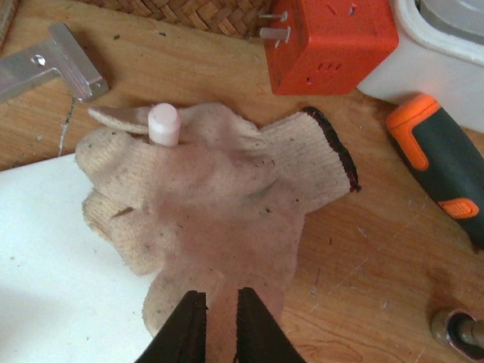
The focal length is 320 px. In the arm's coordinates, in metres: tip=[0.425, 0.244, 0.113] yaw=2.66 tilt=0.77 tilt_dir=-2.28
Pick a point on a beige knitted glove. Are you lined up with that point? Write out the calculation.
Beige knitted glove: at (222, 212)
Going straight down, the gripper lands at: (191, 295)
Offset right in the picture ≈ 0.013 m
Offset up in the picture ≈ 0.043 m
Picture right, in the arm's axes = (cos(yaw), sin(yaw)) = (cos(2.66), sin(2.66)) = (-0.886, 0.463)
Picture up, in the arm's axes = (-sin(yaw), cos(yaw)) = (-0.463, -0.886)
Move = offset right · picture right + offset up · picture up = 0.013 · (-0.886, 0.463) + 0.043 · (-0.463, -0.886) = (-0.031, -0.032) m
New position = tip + move = (0.425, 0.244) + (-0.031, -0.032) = (0.394, 0.212) m
Distance to move = √((-0.031)² + (-0.032)²) = 0.045 m
Lined up (within 0.02 m)? 0.045 ≥ 0.02, so no
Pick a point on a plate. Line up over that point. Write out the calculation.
Plate: at (33, 271)
Going straight down, the gripper lands at: (191, 295)
Offset right in the picture ≈ -0.082 m
Offset up in the picture ≈ 0.012 m
Picture right, in the arm's axes = (cos(yaw), sin(yaw)) = (cos(2.66), sin(2.66)) = (-0.886, 0.463)
Picture up, in the arm's axes = (-sin(yaw), cos(yaw)) = (-0.463, -0.886)
Move = offset right · picture right + offset up · picture up = -0.082 · (-0.886, 0.463) + 0.012 · (-0.463, -0.886) = (0.067, -0.049) m
New position = tip + move = (0.425, 0.244) + (0.067, -0.049) = (0.492, 0.195) m
Distance to move = √(0.067² + (-0.049)²) = 0.083 m
Lined up already (within 0.02 m)? 0.083 ≥ 0.02, so no
